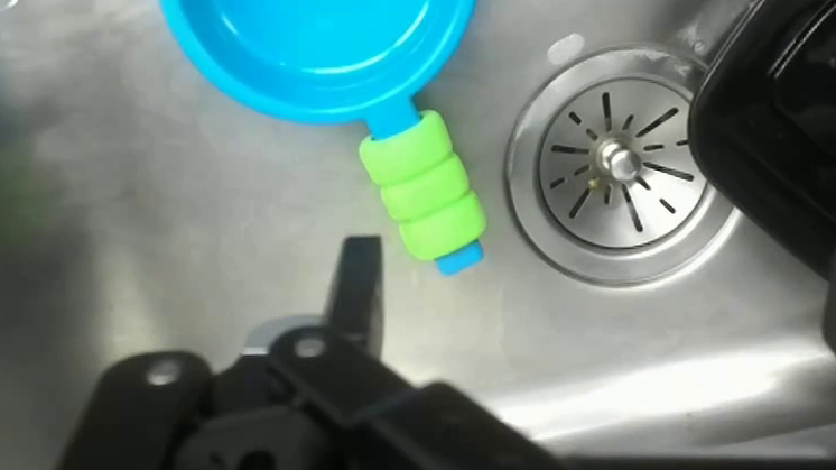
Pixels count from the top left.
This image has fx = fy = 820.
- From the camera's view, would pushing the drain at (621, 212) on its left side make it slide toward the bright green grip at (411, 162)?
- no
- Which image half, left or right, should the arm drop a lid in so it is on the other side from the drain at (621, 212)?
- left
